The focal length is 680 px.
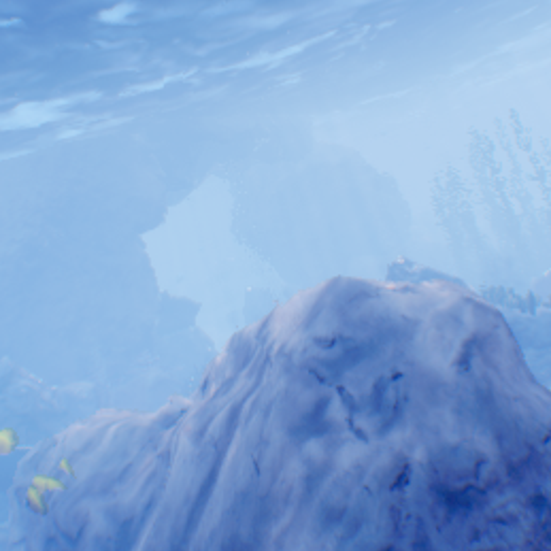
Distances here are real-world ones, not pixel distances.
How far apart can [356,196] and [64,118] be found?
21.3 metres

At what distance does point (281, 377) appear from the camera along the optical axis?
826cm

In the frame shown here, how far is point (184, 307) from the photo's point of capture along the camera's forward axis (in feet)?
114

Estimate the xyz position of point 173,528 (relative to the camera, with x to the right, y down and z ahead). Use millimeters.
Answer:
(-1243, 2937, 8682)

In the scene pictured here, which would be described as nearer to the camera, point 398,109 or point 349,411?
point 349,411

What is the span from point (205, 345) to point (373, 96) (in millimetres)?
21578

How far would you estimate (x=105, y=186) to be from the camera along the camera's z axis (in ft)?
101

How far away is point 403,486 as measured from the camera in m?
6.72

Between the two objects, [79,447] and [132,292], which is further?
[132,292]

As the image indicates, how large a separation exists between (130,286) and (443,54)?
2100cm

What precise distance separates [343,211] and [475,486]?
3559cm

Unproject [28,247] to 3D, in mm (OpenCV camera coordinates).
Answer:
(-10231, -1320, 27966)

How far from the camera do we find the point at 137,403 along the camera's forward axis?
2577cm

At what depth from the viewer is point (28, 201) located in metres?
28.2

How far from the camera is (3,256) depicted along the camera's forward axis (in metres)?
27.4

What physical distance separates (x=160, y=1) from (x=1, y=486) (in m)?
13.1

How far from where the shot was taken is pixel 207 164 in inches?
1493

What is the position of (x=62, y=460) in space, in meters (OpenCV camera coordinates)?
(-3.56, 2.96, 11.81)

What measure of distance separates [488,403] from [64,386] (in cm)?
2170

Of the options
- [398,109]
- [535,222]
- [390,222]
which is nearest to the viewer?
[535,222]

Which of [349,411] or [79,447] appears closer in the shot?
[349,411]

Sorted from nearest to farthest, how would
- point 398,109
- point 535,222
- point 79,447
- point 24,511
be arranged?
point 79,447 → point 24,511 → point 535,222 → point 398,109

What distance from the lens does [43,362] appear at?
1124 inches
